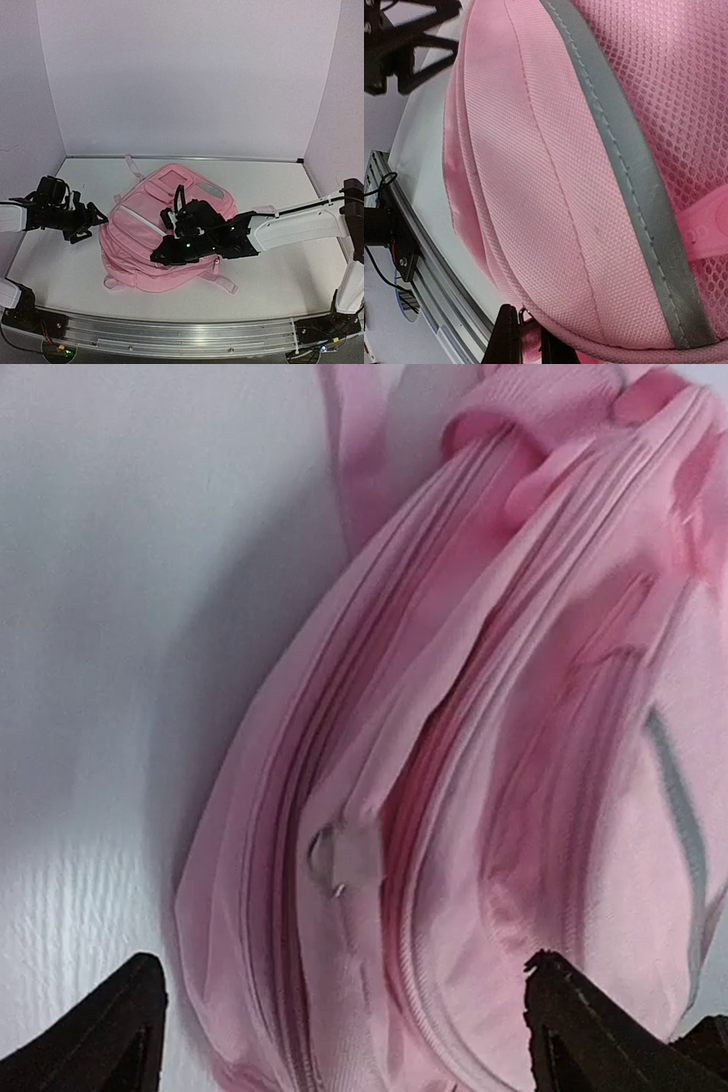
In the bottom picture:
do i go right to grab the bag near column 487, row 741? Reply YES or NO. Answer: YES
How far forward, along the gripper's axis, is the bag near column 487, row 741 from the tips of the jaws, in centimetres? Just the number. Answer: 5.0
